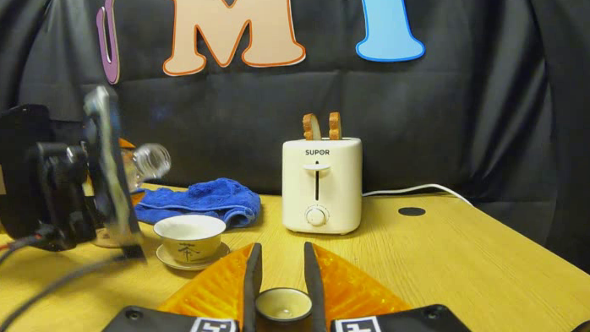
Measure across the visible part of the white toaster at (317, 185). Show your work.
Real size ≈ 12.6 cm
Endpoints: (281, 185), (361, 185)
Apparent size = 361 - 281 = 80 px
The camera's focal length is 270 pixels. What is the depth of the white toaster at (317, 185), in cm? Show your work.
Distance = focal length * real size / apparent size = 270 * 12.6 / 80 = 42.5 cm
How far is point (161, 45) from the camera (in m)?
0.664
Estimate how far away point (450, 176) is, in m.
0.558
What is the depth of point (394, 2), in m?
0.553
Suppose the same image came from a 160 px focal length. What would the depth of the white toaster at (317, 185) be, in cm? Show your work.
Distance = focal length * real size / apparent size = 160 * 12.6 / 80 = 25.2 cm
